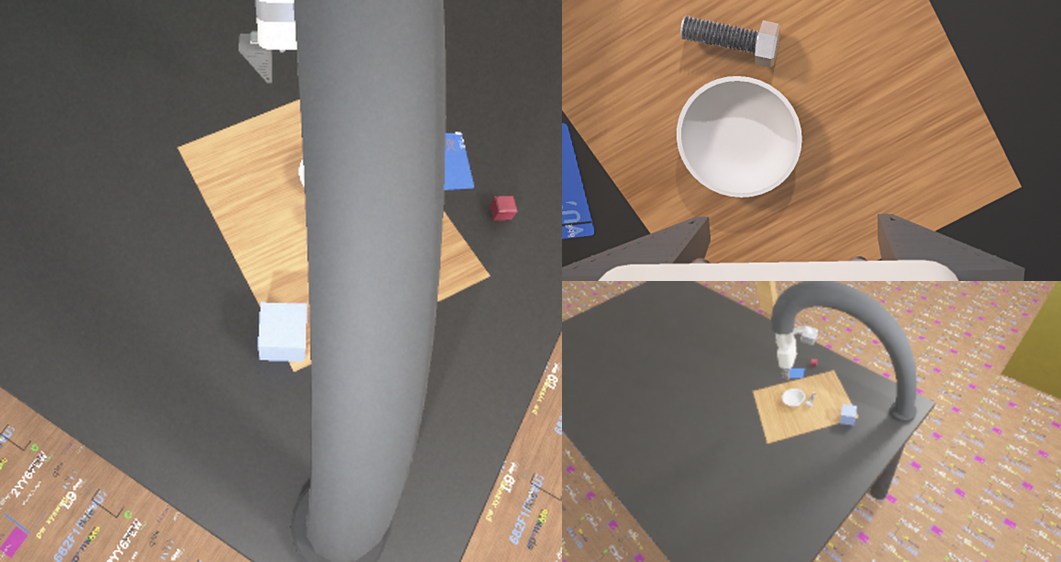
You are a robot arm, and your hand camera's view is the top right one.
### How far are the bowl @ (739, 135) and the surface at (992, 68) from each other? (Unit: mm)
180 mm

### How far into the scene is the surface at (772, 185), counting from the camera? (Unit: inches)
12.9 in

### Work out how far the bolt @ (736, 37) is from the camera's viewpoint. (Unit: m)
0.305 m

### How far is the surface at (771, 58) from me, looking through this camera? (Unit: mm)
303 mm

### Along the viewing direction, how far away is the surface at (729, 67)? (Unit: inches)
12.9 in

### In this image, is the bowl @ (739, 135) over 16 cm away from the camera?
Yes

